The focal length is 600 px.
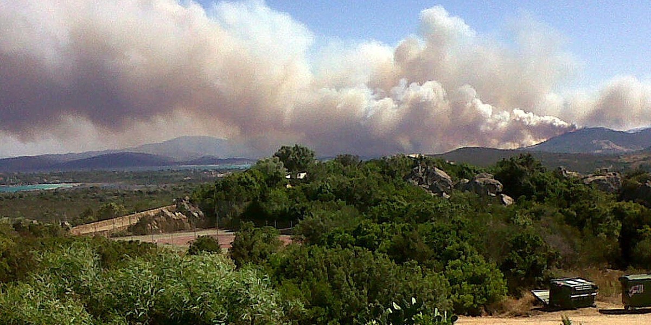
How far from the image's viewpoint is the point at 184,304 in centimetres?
1373

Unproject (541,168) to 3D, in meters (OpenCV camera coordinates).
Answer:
(21.39, 0.62, 59.59)

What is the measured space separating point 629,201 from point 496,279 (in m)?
26.3

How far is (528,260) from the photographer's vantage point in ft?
85.9

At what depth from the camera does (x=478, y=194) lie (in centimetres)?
5356

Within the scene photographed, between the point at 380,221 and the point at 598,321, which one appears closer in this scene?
the point at 598,321

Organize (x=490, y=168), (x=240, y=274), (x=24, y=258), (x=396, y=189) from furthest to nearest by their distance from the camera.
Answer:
(x=490, y=168) → (x=396, y=189) → (x=24, y=258) → (x=240, y=274)

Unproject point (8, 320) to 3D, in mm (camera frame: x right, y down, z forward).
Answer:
(-6833, 3413, 12969)

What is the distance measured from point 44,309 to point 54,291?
1.35 m

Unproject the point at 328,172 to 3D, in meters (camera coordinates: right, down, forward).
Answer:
(0.35, 1.17, 69.88)

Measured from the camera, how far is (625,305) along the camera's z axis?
20781 millimetres

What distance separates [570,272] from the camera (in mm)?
26844

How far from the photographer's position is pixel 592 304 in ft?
70.8

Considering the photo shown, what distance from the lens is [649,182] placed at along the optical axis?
48.1 metres

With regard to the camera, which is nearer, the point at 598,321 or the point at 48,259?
the point at 48,259

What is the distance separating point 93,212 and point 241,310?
63293 millimetres

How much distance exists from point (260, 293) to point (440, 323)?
567 cm

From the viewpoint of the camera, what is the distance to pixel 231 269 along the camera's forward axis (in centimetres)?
1562

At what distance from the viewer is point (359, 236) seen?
91.5ft

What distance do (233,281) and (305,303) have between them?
3.66 metres

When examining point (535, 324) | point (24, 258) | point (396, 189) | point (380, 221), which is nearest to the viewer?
point (535, 324)

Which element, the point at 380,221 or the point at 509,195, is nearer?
the point at 380,221

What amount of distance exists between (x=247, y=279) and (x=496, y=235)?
16908 millimetres
